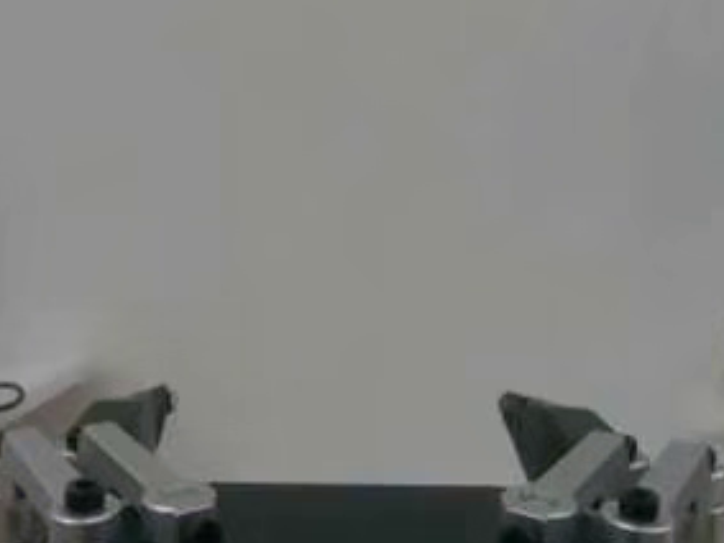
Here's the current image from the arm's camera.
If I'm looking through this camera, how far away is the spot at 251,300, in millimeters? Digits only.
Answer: 781
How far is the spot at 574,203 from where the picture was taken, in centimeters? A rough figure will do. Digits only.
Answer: 72
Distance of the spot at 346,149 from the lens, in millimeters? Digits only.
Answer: 754
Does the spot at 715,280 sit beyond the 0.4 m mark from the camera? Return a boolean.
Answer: True
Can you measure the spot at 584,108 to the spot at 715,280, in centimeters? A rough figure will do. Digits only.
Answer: 18
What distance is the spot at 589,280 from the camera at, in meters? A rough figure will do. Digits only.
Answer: 0.73
